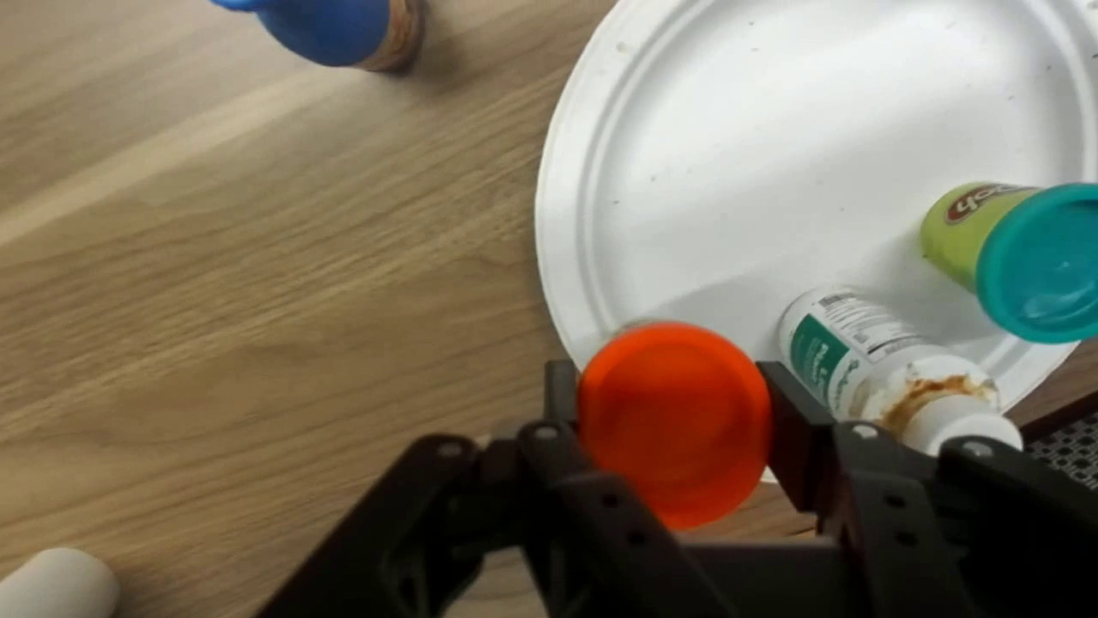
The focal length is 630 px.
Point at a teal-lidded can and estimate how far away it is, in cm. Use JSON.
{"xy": [1041, 257], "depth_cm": 19.8}
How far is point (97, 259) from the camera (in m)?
0.26
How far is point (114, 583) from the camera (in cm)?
30.7
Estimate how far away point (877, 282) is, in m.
0.26
